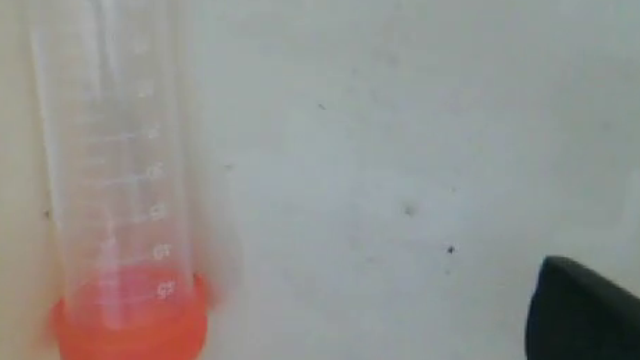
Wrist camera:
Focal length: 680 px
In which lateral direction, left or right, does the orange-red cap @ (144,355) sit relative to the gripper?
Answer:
Left
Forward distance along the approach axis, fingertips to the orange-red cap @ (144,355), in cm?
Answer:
0.8 cm
